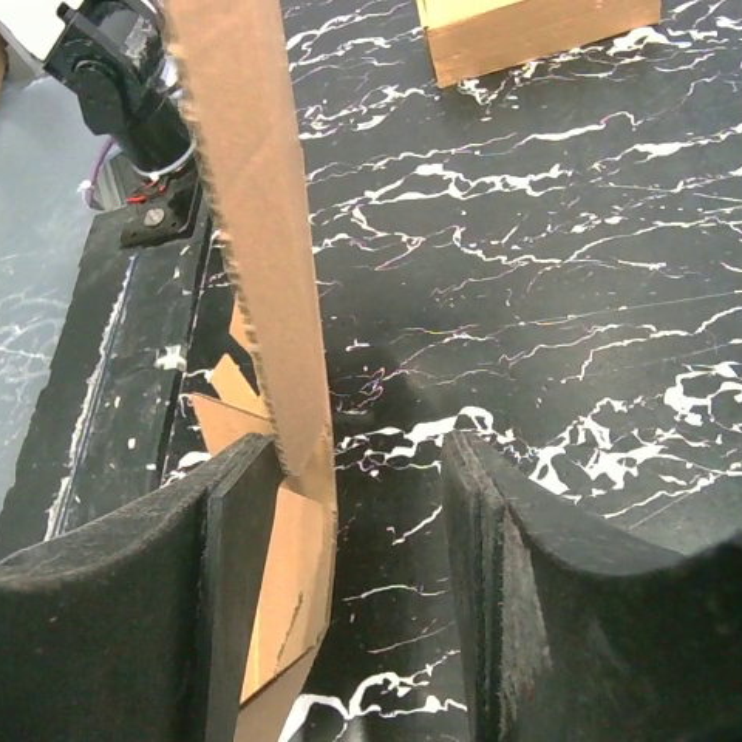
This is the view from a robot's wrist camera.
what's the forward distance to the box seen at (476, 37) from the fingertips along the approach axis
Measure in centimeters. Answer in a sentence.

The gripper's remaining advance to be level with the box seen at (476, 37) is 42.8 centimeters.

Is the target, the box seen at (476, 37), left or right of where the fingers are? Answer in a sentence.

To center on the box seen at (476, 37), the arm must translate right.

